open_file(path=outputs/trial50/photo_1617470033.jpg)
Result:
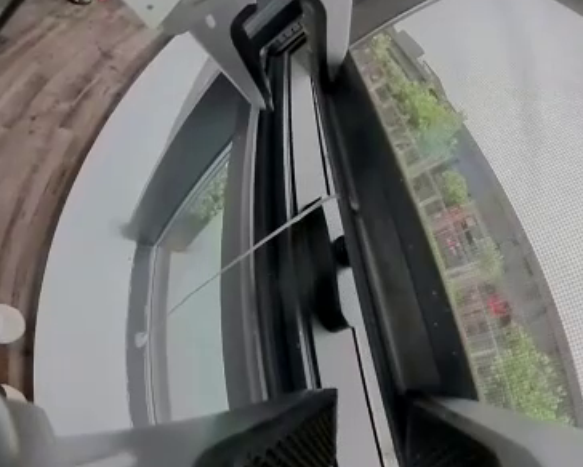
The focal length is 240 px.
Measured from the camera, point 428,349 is 88 mm away.
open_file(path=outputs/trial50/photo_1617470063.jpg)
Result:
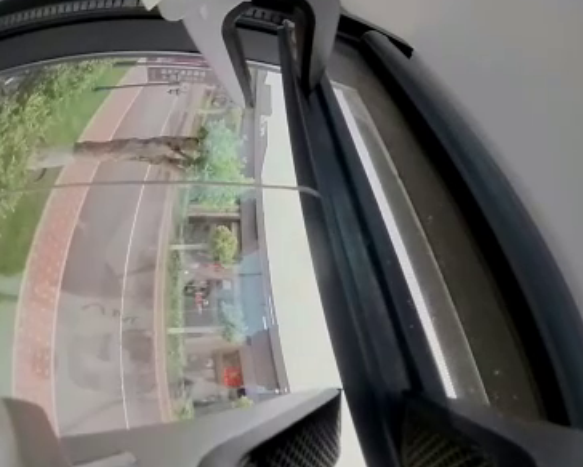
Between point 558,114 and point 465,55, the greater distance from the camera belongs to point 465,55.
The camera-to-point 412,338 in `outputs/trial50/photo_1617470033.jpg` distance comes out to 94 mm.
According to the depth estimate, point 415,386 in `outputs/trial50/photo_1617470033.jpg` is 84 mm from the camera.
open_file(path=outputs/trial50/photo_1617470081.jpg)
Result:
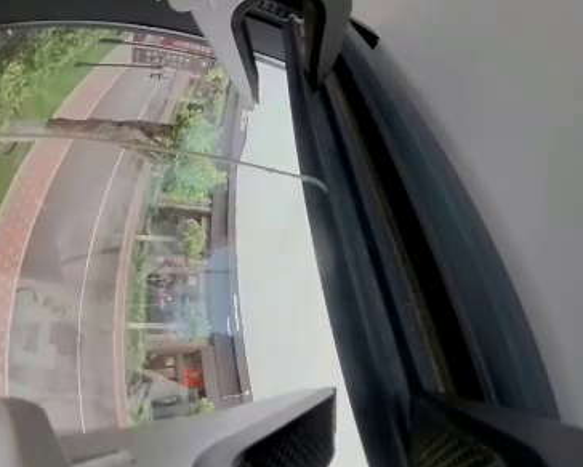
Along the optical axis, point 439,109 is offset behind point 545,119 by 122 mm.
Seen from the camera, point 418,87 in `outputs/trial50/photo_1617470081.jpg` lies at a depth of 295 mm.
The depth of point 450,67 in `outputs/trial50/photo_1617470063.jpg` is 323 mm.
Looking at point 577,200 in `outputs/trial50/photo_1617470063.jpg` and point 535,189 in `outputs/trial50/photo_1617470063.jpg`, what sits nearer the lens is point 577,200 in `outputs/trial50/photo_1617470063.jpg`.
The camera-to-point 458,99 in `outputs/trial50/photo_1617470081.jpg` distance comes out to 231 mm.
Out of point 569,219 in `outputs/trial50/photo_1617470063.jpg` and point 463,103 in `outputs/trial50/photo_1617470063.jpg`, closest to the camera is point 569,219 in `outputs/trial50/photo_1617470063.jpg`.
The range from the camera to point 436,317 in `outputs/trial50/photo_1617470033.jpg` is 90 mm.
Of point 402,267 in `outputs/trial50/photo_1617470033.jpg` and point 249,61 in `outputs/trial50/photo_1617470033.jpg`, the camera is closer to point 402,267 in `outputs/trial50/photo_1617470033.jpg`.
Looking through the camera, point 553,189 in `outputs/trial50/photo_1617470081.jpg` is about 128 mm away.
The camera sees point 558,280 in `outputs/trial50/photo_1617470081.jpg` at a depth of 115 mm.
